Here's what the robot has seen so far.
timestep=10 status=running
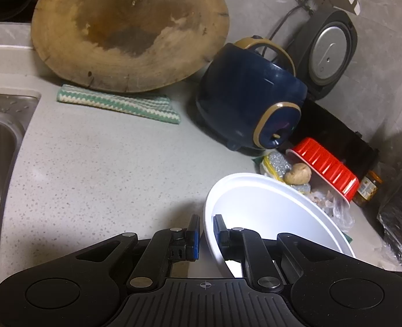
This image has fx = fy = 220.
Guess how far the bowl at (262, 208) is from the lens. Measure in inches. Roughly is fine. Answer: Roughly 8 inches
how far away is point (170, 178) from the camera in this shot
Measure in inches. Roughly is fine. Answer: Roughly 11 inches
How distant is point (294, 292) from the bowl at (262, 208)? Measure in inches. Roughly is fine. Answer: Roughly 6 inches
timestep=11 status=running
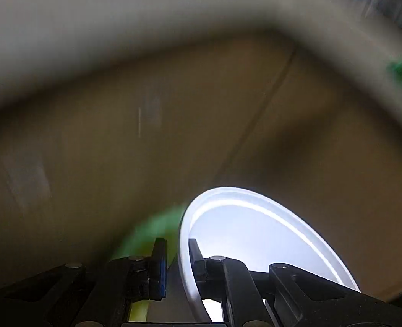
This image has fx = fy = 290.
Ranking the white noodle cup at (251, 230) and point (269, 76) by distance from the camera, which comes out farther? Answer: Point (269, 76)
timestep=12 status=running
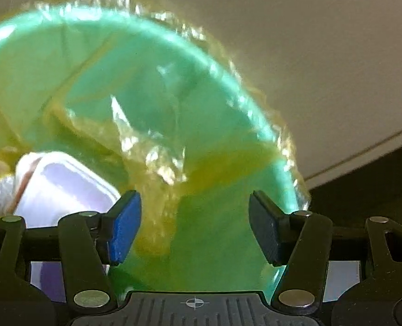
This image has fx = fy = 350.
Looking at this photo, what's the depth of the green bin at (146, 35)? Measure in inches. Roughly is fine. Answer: Roughly 11 inches
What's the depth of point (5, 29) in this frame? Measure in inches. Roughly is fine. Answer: Roughly 8 inches
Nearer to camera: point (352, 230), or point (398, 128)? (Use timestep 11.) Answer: Point (398, 128)
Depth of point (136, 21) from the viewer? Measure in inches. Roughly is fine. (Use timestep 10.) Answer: Roughly 13 inches
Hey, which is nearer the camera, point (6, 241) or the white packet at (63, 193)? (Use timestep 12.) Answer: Point (6, 241)
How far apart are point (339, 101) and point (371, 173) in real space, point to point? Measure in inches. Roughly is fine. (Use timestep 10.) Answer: Roughly 12 inches
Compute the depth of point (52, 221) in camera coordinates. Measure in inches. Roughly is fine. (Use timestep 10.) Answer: Roughly 6 inches
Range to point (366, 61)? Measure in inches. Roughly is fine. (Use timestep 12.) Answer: Roughly 11 inches
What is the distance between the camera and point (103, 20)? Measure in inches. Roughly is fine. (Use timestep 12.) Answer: Roughly 10 inches
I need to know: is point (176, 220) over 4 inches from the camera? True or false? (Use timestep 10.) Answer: True
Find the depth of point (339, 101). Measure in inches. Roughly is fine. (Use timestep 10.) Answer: Roughly 27 inches
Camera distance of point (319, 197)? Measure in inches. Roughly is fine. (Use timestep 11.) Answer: Roughly 14 inches
